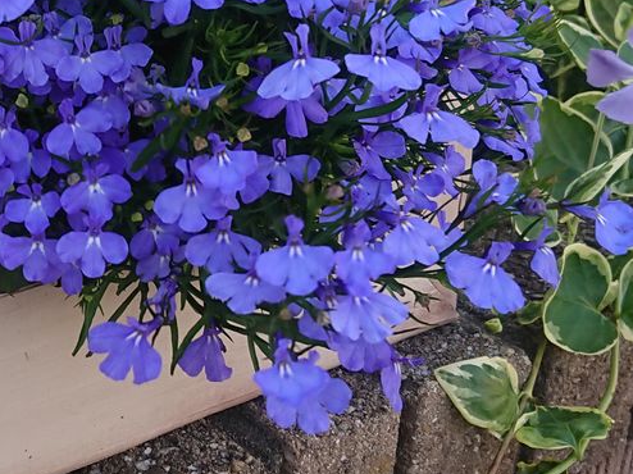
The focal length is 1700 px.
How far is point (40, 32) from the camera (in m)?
0.419
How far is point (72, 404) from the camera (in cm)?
50.2
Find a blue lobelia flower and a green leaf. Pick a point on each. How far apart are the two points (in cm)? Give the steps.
Blue lobelia flower: at (301, 391), depth ≈ 37.8 cm
Green leaf: at (579, 304), depth ≈ 62.2 cm
Offset in the image plane ≈ 13.4 cm
Depth offset = 62.2 - 37.8 = 24.4 cm
Straight-line distance = sqrt(offset in the image plane^2 + depth offset^2) = sqrt(13.4^2 + 24.4^2) = 27.8 cm
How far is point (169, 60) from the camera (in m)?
0.436
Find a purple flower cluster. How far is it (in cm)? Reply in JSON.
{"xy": [194, 0], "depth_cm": 40.7}
